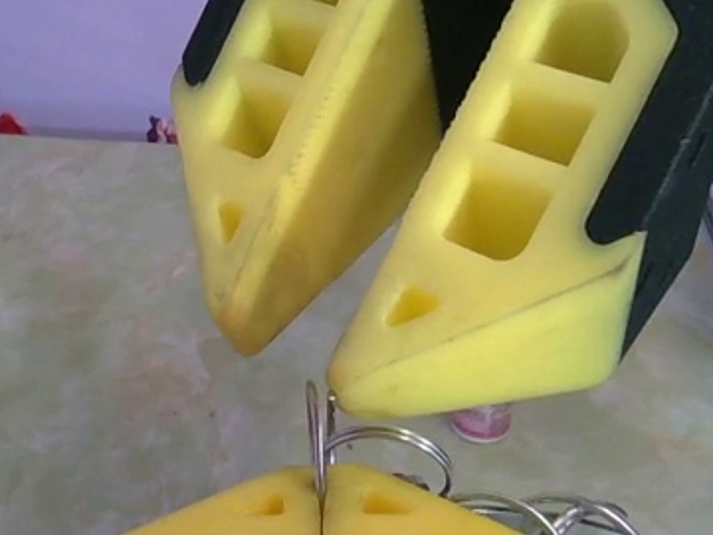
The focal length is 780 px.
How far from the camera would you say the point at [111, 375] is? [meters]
About 0.416 meters from the camera.
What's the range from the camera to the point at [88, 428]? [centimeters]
Somewhere near 38.2 centimeters.
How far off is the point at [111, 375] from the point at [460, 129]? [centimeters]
roughly 36.0 centimeters
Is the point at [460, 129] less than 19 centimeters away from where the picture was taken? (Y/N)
Y
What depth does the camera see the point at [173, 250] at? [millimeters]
About 531 millimeters.
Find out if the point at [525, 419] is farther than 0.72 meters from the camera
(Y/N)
N
